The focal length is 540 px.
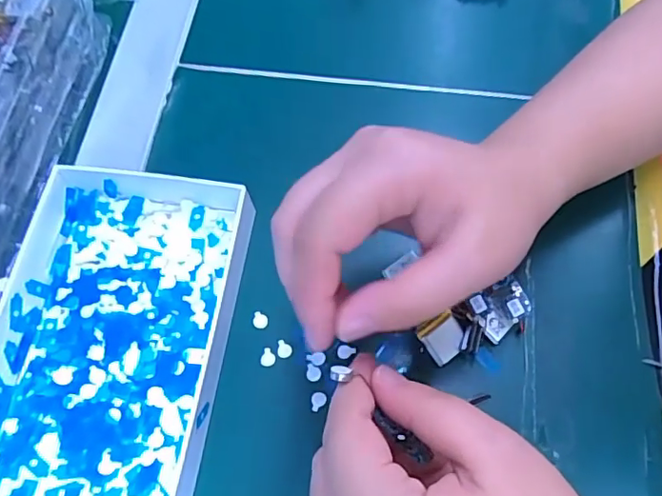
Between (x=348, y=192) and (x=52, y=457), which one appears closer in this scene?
(x=348, y=192)

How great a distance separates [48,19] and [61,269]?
14.0 cm

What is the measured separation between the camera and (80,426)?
0.883ft

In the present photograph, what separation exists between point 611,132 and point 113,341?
0.26 m

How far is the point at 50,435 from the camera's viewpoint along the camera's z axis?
269 mm

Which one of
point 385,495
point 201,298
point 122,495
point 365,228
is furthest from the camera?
point 201,298

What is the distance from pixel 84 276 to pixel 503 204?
217 mm

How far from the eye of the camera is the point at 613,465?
0.23 m

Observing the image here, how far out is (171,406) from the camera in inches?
10.61

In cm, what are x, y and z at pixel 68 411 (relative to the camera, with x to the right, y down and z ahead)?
(-12.2, 7.9, 27.2)

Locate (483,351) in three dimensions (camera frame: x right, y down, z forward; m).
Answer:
(0.079, 0.054, 0.263)

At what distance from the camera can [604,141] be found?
0.24 metres

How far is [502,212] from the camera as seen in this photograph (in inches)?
7.84

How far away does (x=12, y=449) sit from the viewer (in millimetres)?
269

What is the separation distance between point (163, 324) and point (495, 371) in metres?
0.17

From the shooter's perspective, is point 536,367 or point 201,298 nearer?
point 536,367

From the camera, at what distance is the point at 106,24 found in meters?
0.38

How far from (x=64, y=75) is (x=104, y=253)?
4.54 inches

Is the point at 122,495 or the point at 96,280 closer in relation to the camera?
the point at 122,495

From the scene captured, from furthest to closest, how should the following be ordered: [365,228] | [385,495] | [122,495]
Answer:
[122,495]
[365,228]
[385,495]

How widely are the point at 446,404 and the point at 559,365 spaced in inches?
4.42

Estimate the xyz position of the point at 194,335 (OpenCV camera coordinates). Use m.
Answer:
(-0.066, 0.045, 0.283)

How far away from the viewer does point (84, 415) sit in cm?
27.1
